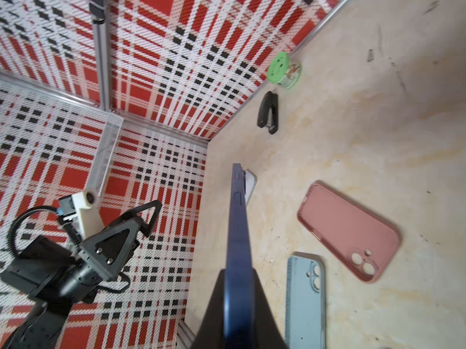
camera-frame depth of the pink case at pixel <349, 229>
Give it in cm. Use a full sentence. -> The camera sees the pink case at pixel <349, 229> at a depth of 28.5 centimeters.
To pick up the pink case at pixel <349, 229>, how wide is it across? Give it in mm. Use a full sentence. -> The estimated width of the pink case at pixel <349, 229> is 76 millimeters.
